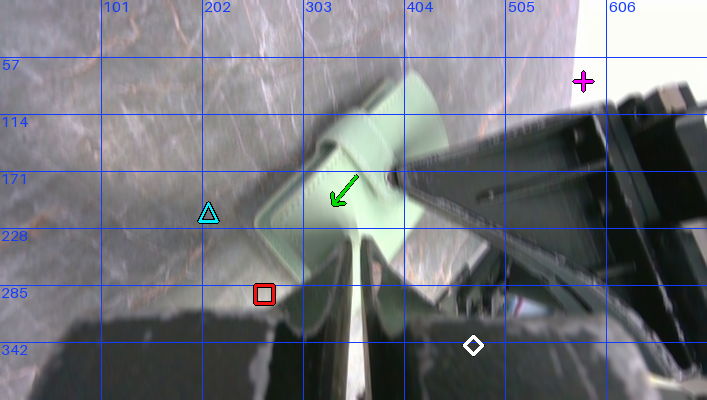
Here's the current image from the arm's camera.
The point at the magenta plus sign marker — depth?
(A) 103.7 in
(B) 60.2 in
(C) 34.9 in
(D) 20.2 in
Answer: D
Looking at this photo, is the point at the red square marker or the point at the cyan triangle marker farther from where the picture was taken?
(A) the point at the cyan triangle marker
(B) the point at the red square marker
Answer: B
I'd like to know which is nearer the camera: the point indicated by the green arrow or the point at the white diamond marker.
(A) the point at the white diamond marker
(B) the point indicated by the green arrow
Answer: A
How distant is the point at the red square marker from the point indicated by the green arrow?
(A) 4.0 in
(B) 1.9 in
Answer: B
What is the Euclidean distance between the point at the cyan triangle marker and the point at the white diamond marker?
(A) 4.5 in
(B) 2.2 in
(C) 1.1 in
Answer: A
